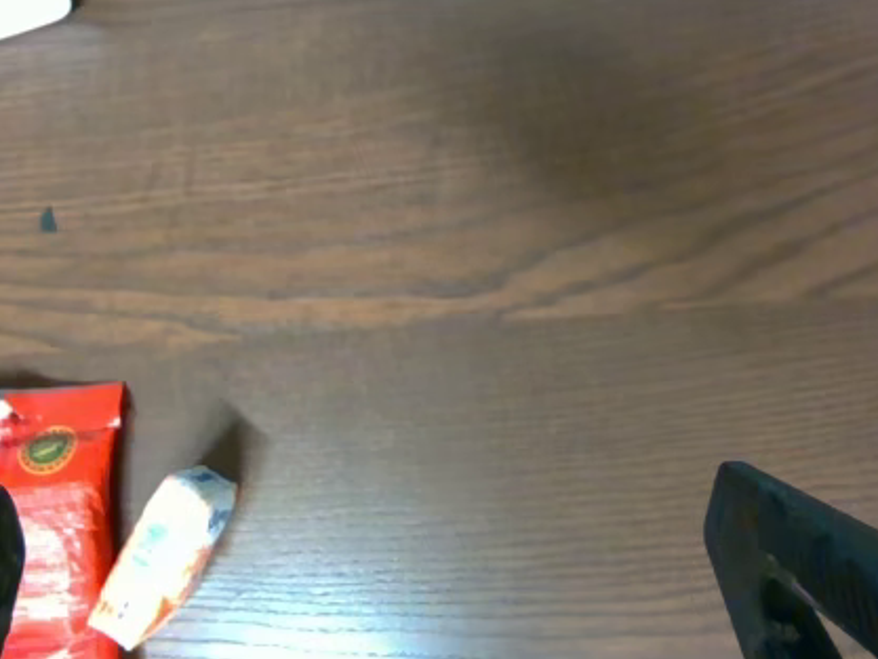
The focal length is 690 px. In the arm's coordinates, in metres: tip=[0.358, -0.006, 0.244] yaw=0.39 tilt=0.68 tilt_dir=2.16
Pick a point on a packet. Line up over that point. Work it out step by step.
Packet: pixel (20, 438)
Where the gripper would land: (429, 476)
Error right in the image ≈ -0.206 m
Error up in the image ≈ 0.017 m
Image right, in the arm's axes = (cos(yaw), sin(yaw)) = (cos(0.39), sin(0.39)) = (0.925, 0.380)
Image up, in the arm's axes = (-sin(yaw), cos(yaw)) = (-0.380, 0.925)
Move = error right × image right + error up × image up = -0.206 × (0.925, 0.380) + 0.017 × (-0.380, 0.925) = (-0.197, -0.063) m
Target = tip + move = (0.358, -0.006) + (-0.197, -0.063) = (0.161, -0.069) m
Length of the move = √((-0.197)² + (-0.063)²) = 0.207 m
Lined up before the move (within 0.02 m)? 0.207 ≥ 0.02, so no
